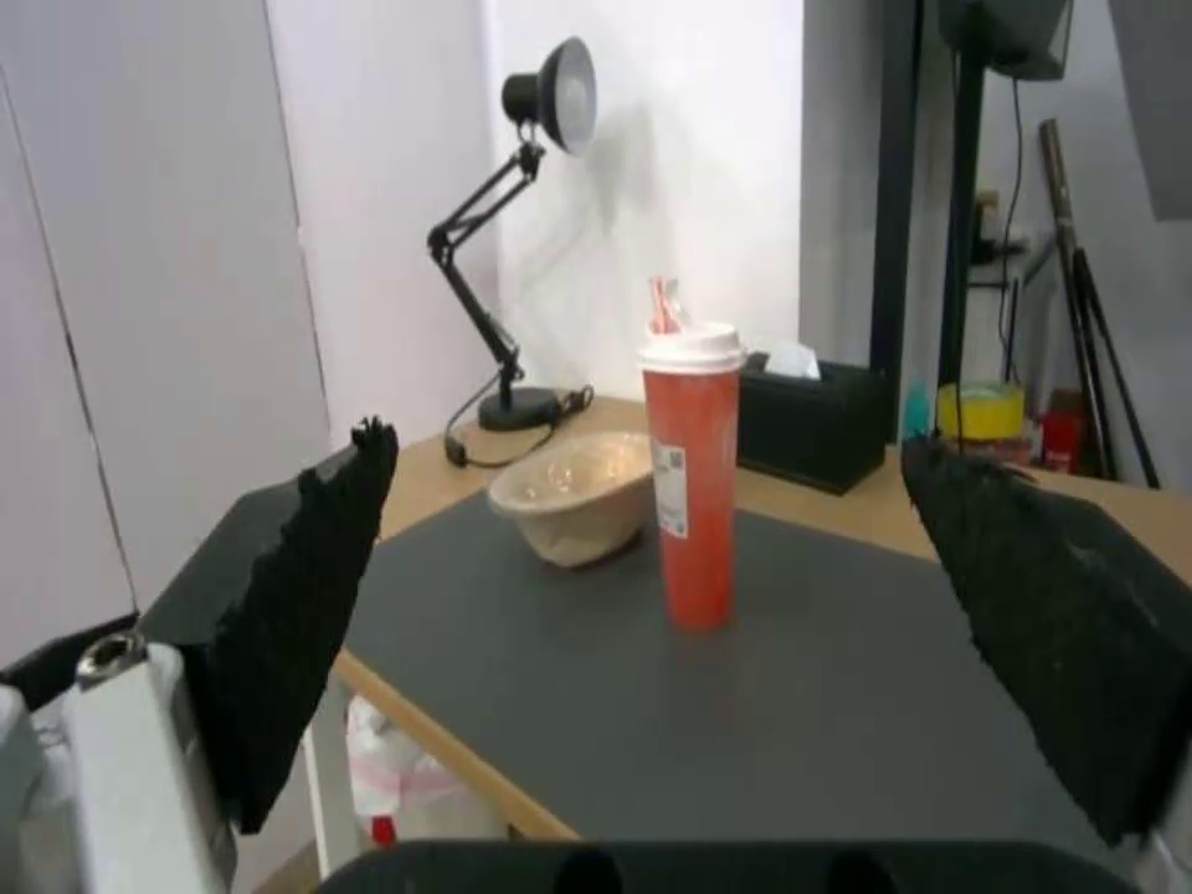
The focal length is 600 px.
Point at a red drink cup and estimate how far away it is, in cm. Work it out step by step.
Position in the image: (692, 472)
Endpoints: (651, 453), (737, 457)
Size in the image = √((737 - 651)² + (457 - 453)²) = 86 px
Physical size ≈ 6.9 cm
Depth = focal length × physical size / size in the image = 600 × 6.9 / 86 = 48.1 cm
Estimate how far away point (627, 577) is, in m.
0.598
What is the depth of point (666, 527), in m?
0.509
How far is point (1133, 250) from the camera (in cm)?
234.3
